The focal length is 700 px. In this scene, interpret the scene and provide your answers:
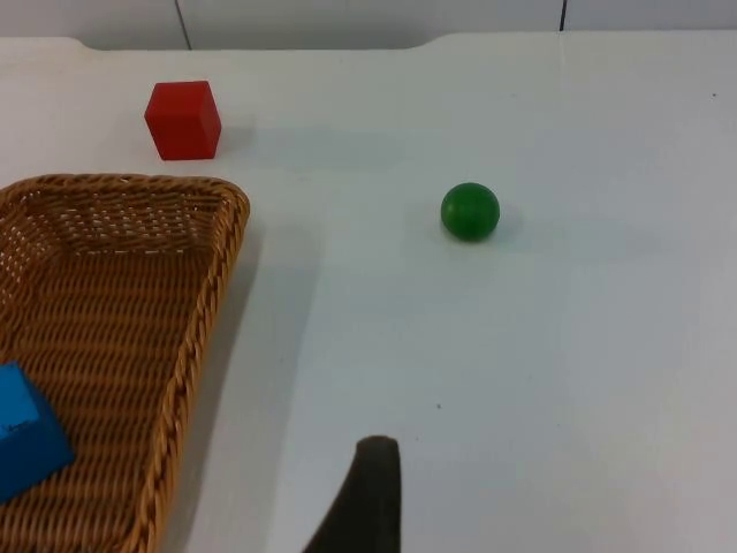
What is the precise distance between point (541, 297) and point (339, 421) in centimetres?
17.0

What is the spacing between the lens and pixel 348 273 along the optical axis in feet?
1.73

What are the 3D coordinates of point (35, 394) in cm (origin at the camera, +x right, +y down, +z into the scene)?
(-19.2, 5.7, 40.9)

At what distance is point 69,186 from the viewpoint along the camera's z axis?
512 millimetres

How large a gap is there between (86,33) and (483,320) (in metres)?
0.58

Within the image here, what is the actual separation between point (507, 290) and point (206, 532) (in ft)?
0.85

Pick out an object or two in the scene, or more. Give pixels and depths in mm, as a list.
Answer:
- green ball [471, 212]: 514 mm

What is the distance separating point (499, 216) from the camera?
0.56m

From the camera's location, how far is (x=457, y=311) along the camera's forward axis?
0.50 metres

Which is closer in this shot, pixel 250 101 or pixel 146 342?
pixel 146 342

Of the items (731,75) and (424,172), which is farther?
(731,75)

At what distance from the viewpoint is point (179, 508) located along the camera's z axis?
0.42 meters

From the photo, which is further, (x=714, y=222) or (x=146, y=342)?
(x=714, y=222)

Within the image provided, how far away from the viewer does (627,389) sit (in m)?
0.45

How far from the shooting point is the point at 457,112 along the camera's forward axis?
0.65m

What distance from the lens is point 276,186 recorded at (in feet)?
1.97

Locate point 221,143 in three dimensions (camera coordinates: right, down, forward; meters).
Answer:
(-0.133, -0.140, 0.644)

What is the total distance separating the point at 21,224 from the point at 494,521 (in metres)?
0.39
